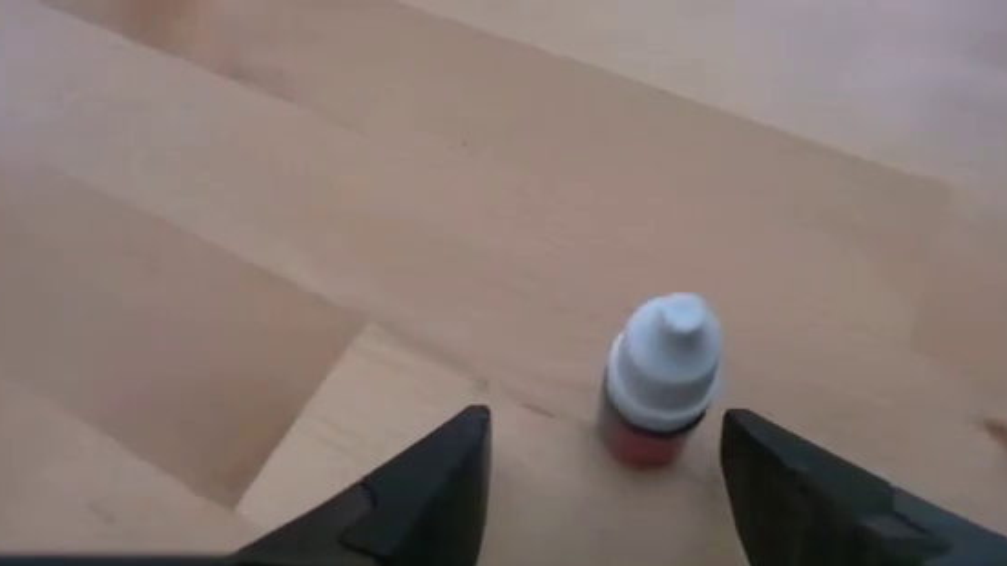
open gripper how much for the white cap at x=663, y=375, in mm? 18
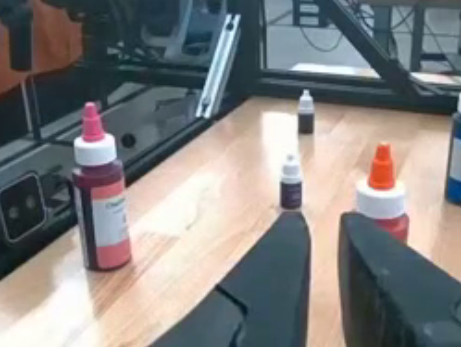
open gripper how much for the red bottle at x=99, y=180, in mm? 33
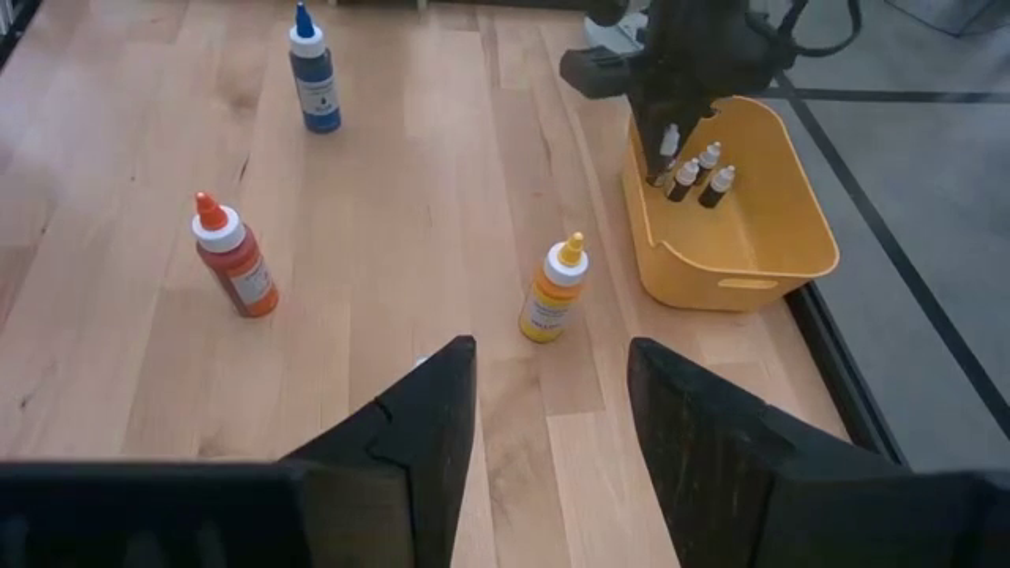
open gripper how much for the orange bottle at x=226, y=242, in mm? 34
